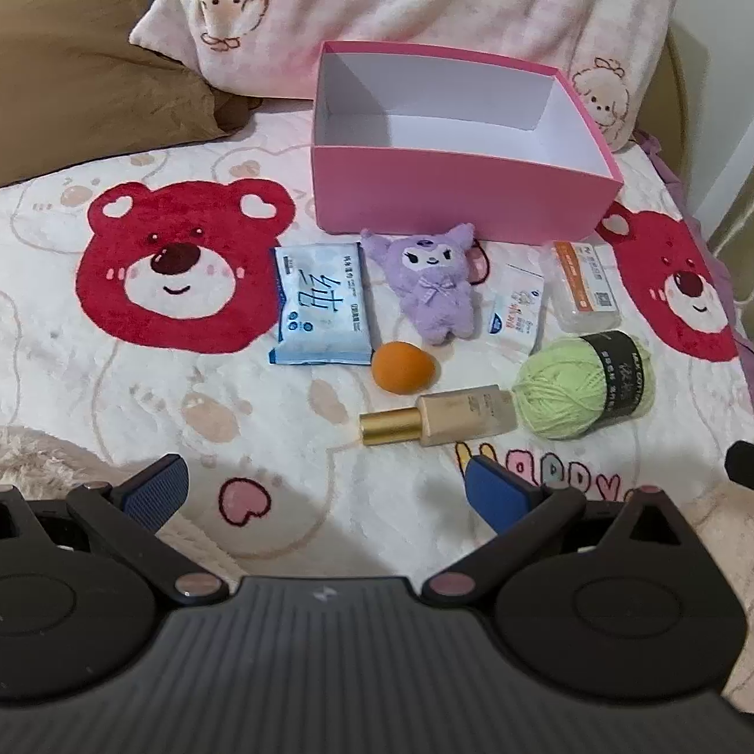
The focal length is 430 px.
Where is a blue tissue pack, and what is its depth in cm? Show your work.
Pixel: (322, 305)
Opposite edges: (280, 303), (366, 304)
Size in pixels = √((366 − 280)² + (304 − 303)²) = 86 px
Physical size ≈ 7.3 cm
Depth = focal length × physical size ÷ size in pixels = 430 × 7.3 ÷ 86 = 36.5 cm
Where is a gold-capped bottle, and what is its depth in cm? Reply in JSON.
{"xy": [440, 415], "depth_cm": 31.1}
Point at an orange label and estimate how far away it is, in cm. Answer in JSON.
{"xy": [586, 285], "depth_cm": 34.7}
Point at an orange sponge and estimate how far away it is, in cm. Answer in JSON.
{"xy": [403, 364], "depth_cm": 33.2}
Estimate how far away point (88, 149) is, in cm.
45.9
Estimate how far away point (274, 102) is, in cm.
50.5
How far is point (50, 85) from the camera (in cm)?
39.3
